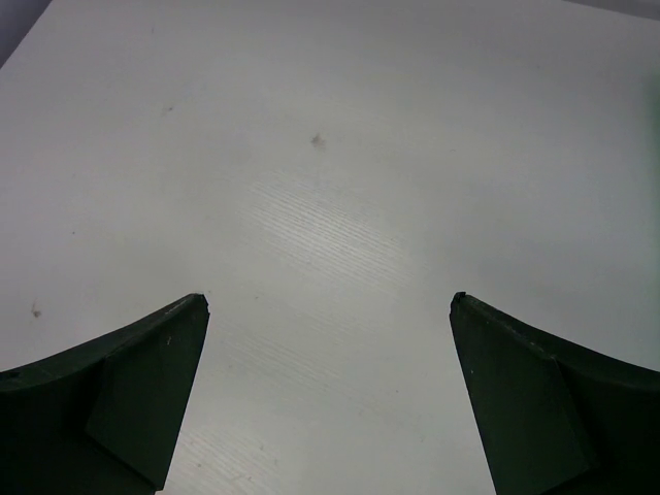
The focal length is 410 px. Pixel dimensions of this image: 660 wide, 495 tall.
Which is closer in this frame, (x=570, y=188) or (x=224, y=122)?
(x=570, y=188)

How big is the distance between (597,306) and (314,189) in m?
0.278

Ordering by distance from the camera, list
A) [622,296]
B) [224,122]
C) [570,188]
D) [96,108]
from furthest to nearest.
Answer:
[96,108] > [224,122] > [570,188] > [622,296]

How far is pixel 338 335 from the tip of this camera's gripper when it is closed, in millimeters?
232

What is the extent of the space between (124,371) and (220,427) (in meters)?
0.310

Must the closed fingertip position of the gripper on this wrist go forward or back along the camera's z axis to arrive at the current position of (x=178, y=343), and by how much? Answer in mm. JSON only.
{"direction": "back", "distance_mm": 24}

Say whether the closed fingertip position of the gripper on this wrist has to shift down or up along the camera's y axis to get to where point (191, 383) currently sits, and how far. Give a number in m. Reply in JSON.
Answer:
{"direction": "down", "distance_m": 0.025}

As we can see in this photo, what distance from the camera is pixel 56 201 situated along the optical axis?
1.560 feet

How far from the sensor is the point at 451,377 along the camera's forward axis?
0.345 meters

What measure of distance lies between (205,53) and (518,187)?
399 mm

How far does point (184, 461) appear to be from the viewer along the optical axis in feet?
1.191

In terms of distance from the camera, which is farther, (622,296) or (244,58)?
(244,58)

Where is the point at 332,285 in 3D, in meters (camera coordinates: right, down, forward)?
(0.006, 0.037, 0.387)

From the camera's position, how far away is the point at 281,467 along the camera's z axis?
347mm

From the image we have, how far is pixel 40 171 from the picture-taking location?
49.3 centimetres

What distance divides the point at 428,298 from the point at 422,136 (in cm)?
16.7

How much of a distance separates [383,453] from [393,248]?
0.179m

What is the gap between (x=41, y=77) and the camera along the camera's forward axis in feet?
1.777

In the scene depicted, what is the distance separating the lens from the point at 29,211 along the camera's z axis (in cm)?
47.8

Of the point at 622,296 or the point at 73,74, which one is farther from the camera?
the point at 73,74

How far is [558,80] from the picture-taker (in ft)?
1.345

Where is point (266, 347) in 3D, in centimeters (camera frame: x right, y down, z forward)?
(-5.6, 9.5, 38.1)

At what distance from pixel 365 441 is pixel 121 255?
314mm

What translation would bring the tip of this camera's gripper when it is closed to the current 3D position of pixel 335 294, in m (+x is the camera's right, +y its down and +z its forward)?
(0.009, 0.025, 0.235)

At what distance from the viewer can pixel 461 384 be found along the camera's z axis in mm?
342

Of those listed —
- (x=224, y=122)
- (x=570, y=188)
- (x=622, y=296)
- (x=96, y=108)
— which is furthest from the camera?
(x=96, y=108)

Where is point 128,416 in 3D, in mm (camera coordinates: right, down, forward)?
(-46, 40, 94)
